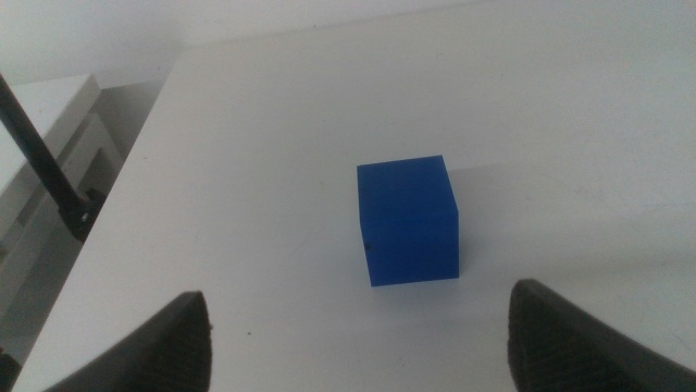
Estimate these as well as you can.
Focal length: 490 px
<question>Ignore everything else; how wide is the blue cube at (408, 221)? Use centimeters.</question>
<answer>4.5 centimetres</answer>
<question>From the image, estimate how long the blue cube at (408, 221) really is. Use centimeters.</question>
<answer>6.6 centimetres</answer>
